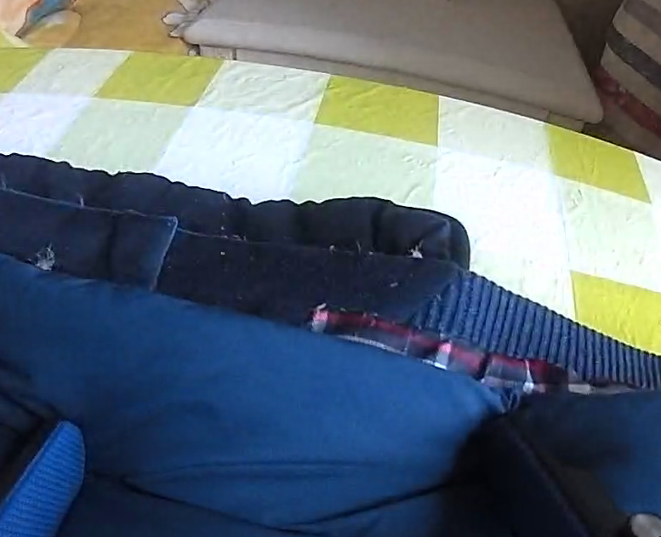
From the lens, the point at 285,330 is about 0.112 m away.
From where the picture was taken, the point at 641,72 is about 0.585 m away.
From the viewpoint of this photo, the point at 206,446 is 0.103 m away.
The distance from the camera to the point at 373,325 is 0.123 m.
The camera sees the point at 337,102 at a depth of 0.252 m.
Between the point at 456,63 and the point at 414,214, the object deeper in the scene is the point at 456,63.
